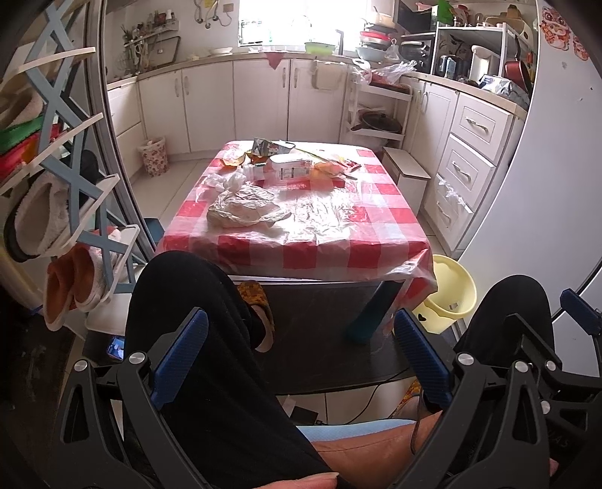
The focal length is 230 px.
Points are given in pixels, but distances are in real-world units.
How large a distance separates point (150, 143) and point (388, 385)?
1993 mm

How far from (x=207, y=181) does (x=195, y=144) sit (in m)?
1.327

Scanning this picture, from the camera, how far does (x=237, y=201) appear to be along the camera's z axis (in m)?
0.417

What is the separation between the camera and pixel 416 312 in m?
0.579

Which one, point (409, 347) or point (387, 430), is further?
point (387, 430)

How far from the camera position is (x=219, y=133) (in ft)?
4.857

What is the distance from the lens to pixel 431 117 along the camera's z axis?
3.179 feet

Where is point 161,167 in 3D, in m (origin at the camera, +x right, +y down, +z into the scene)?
(-1.038, -0.586, 1.444)

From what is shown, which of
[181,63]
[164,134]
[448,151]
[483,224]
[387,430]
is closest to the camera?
[387,430]

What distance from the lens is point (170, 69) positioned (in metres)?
1.066

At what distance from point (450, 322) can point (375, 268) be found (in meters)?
0.372

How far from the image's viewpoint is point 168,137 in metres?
1.433

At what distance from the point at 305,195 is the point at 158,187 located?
130.7cm

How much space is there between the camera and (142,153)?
1306 mm

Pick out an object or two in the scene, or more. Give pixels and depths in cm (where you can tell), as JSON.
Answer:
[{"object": "floral basket", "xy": [154, 156], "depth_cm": 135.4}, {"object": "yellow trash bin", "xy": [453, 292], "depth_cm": 60.6}, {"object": "red-and-white checked cloth", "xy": [376, 248], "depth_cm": 39.0}, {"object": "clear plastic bottle", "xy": [290, 171]}, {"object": "crumpled paper bag", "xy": [245, 209], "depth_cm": 41.3}, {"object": "shoe rack", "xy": [75, 188]}]

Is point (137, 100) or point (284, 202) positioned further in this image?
point (137, 100)

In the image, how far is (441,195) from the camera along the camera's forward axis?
975 millimetres

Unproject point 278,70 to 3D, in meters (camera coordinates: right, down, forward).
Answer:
(-0.136, -1.141, 1.187)
